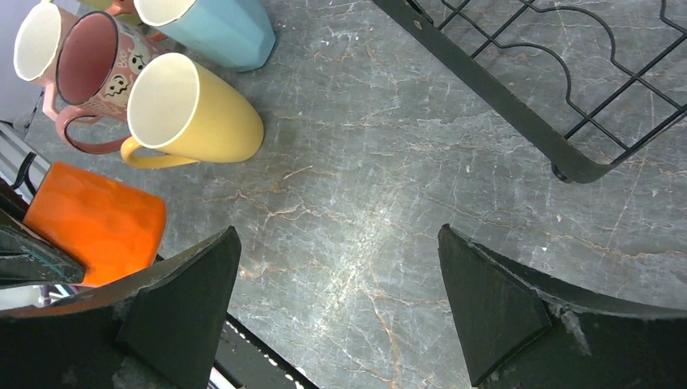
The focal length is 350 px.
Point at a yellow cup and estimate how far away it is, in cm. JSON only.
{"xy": [194, 121], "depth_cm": 26.9}
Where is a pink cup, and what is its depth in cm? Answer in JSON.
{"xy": [106, 54], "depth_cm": 29.4}
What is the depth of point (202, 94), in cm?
27.1
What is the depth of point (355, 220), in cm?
31.1
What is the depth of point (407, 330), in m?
0.281
